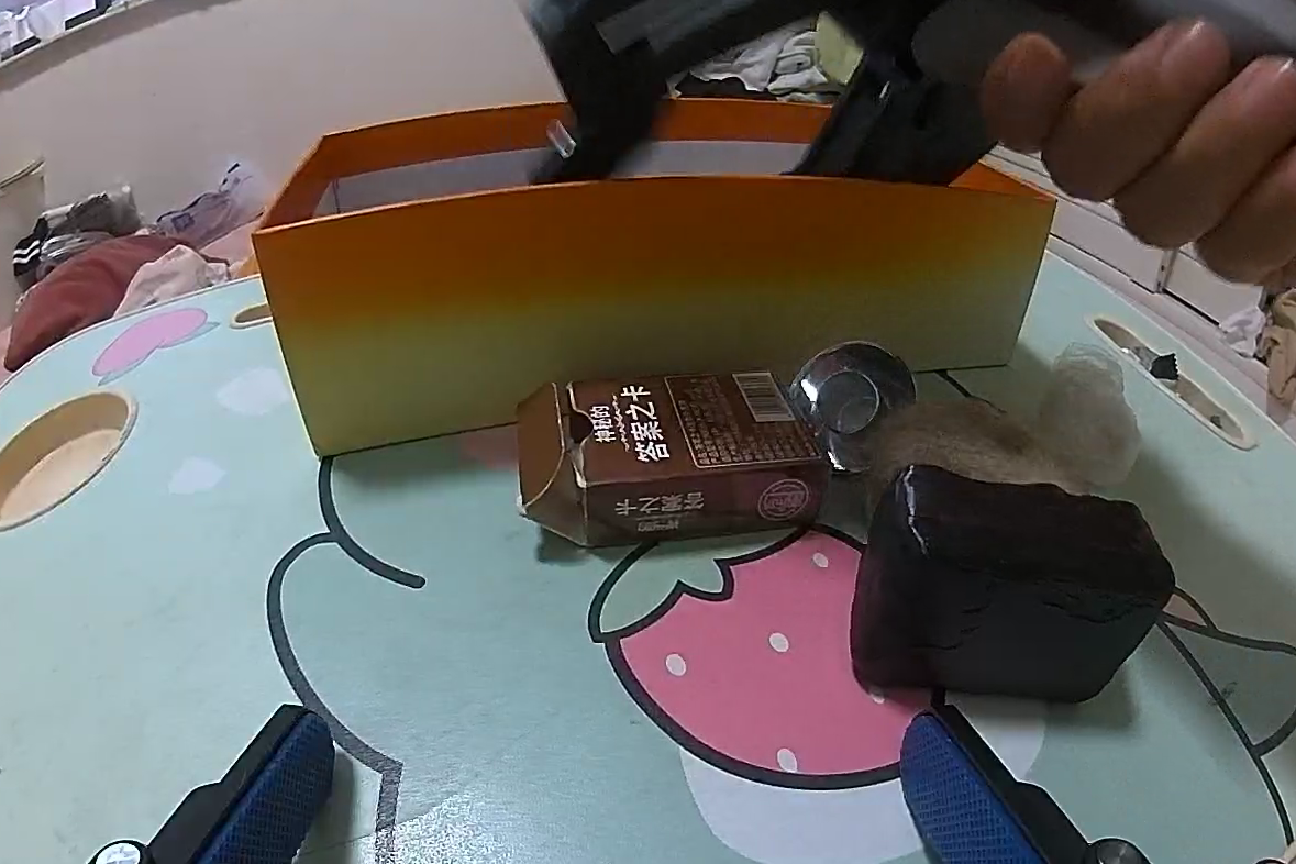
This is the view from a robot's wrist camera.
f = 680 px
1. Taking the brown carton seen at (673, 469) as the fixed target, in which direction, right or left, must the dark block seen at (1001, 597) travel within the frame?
Left.
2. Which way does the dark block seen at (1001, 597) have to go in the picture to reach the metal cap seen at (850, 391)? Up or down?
Up.
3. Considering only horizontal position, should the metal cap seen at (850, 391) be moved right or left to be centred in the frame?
Left.
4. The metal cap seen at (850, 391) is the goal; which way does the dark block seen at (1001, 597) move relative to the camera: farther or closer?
Farther.
